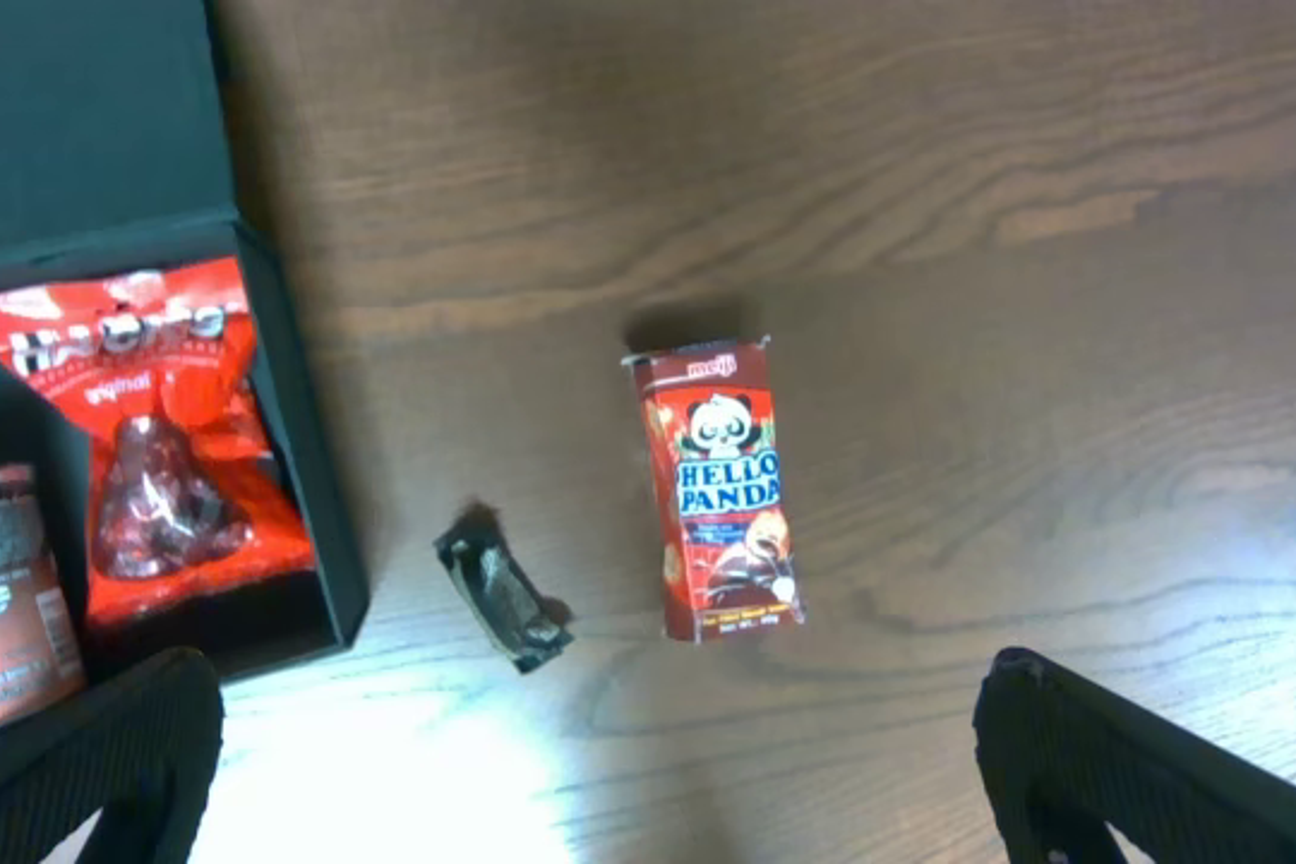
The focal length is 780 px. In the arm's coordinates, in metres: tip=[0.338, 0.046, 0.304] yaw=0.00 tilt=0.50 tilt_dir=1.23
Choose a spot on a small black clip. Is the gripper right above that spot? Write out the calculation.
Small black clip: pixel (502, 594)
Spot straight below the gripper: (489, 520)
Error right in the image ≈ 0.007 m
Error up in the image ≈ -0.035 m
Image right, in the arm's axes = (cos(yaw), sin(yaw)) = (cos(0.00), sin(0.00)) = (1.000, 0.000)
Image up, in the arm's axes = (-sin(yaw), cos(yaw)) = (0.000, 1.000)
Move = error right × image right + error up × image up = 0.007 × (1.000, 0.000) + (-0.035) × (0.000, 1.000) = (0.007, -0.035) m
New position = tip + move = (0.338, 0.046) + (0.007, -0.035) = (0.345, 0.011) m
Distance to move = √(0.007² + (-0.035)²) = 0.036 m
Lined up (within 0.02 m)? 0.036 ≥ 0.02, so no
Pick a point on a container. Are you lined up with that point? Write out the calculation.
Container: pixel (6, 123)
Spot straight below the gripper: (489, 520)
Error right in the image ≈ -0.198 m
Error up in the image ≈ 0.165 m
Image right, in the arm's axes = (cos(yaw), sin(yaw)) = (cos(0.00), sin(0.00)) = (1.000, 0.000)
Image up, in the arm's axes = (-sin(yaw), cos(yaw)) = (0.000, 1.000)
Move = error right × image right + error up × image up = -0.198 × (1.000, 0.000) + 0.165 × (0.000, 1.000) = (-0.198, 0.165) m
New position = tip + move = (0.338, 0.046) + (-0.198, 0.165) = (0.140, 0.211) m
Distance to move = √((-0.198)² + 0.165²) = 0.258 m
Lined up (within 0.02 m)? 0.258 ≥ 0.02, so no
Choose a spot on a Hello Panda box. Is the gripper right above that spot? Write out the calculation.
Hello Panda box: pixel (716, 493)
Spot straight below the gripper: (489, 520)
Error right in the image ≈ 0.107 m
Error up in the image ≈ 0.016 m
Image right, in the arm's axes = (cos(yaw), sin(yaw)) = (cos(0.00), sin(0.00)) = (1.000, 0.000)
Image up, in the arm's axes = (-sin(yaw), cos(yaw)) = (0.000, 1.000)
Move = error right × image right + error up × image up = 0.107 × (1.000, 0.000) + 0.016 × (0.000, 1.000) = (0.107, 0.016) m
New position = tip + move = (0.338, 0.046) + (0.107, 0.016) = (0.445, 0.062) m
Distance to move = √(0.107² + 0.016²) = 0.108 m
Lined up (within 0.02 m)? 0.108 ≥ 0.02, so no
